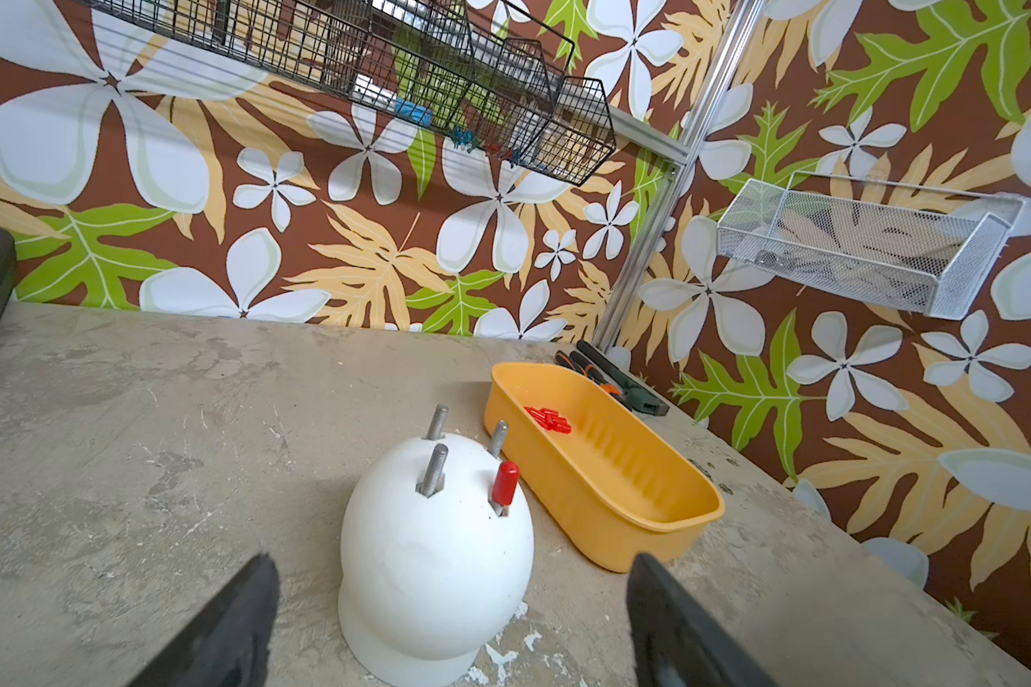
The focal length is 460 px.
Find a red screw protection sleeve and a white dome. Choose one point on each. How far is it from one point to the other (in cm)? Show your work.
Red screw protection sleeve: at (506, 482), depth ≈ 24.7 cm
White dome: at (434, 556), depth ≈ 23.3 cm
Gap in the image plane ≈ 4.9 cm
Depth gap = 24.7 - 23.3 = 1.4 cm
Distance = sqrt(gap in the image plane^2 + depth gap^2) = sqrt(4.9^2 + 1.4^2) = 5.1 cm
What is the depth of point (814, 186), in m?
0.720
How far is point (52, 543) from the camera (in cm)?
27.1
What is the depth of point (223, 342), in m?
0.516
